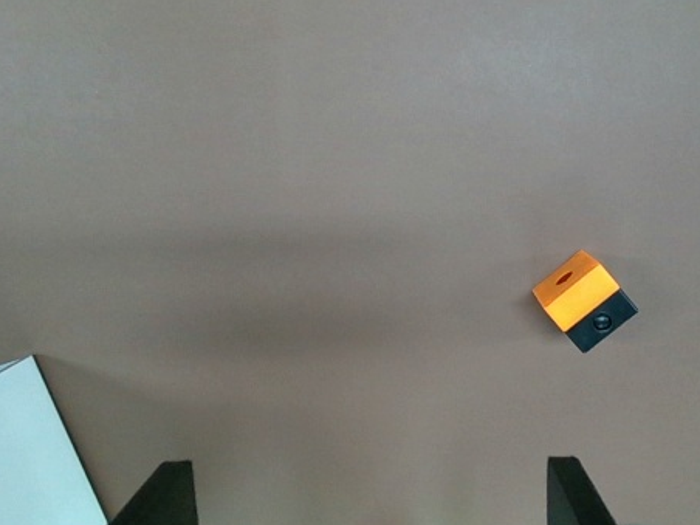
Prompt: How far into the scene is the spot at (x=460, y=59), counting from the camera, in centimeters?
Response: 61.1 cm.

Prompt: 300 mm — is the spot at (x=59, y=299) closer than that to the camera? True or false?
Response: False.

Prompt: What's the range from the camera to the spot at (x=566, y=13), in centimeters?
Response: 58.7 cm.

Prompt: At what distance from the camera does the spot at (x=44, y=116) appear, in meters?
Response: 0.685 m.

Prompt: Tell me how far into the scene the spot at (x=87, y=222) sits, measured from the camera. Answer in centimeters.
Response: 70.6 cm.

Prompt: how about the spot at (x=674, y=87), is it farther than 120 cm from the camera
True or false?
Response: False.

